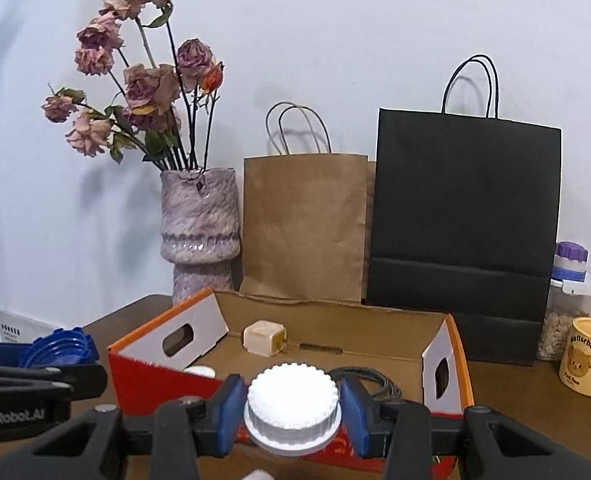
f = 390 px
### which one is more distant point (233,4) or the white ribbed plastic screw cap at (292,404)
Point (233,4)

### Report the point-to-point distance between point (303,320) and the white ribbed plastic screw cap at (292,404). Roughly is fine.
382 mm

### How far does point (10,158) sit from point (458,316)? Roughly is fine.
1165 mm

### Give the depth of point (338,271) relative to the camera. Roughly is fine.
564 mm

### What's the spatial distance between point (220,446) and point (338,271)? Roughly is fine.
486 mm

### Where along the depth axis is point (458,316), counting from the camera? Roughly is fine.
480 mm

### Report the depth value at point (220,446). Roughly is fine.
85 mm

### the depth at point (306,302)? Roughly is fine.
503 mm

